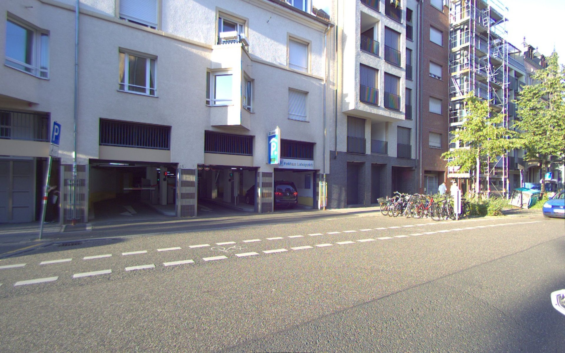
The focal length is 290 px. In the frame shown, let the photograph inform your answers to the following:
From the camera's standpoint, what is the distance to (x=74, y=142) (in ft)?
33.9

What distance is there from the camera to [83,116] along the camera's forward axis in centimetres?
1055

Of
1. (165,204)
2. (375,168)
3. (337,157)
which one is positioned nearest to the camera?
(165,204)

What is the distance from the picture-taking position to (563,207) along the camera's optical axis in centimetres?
1365

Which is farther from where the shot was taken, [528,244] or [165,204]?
[165,204]

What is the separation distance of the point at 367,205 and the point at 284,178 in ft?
19.2

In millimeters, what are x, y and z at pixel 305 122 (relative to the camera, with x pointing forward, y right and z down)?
(16319, 1140, -3024)

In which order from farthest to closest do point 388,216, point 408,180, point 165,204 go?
point 408,180 > point 165,204 > point 388,216

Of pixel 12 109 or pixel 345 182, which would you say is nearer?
pixel 12 109

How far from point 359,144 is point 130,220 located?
45.8ft

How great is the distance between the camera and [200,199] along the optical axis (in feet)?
66.5

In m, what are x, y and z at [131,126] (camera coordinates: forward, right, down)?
(12.90, -6.82, -2.22)

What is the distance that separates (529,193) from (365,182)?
1243 cm

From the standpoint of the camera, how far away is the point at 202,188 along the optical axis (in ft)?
72.3

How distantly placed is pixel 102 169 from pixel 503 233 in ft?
77.6

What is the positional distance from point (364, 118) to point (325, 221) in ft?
32.6

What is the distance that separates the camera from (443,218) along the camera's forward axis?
12.6m

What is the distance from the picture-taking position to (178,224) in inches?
413

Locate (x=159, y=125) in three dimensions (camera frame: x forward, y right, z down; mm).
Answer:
(12208, -5289, -2136)

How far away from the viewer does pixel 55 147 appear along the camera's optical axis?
8.40 m

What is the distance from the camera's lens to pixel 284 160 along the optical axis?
15752mm

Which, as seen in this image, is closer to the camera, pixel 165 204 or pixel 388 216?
pixel 388 216

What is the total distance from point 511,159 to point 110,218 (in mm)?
39863
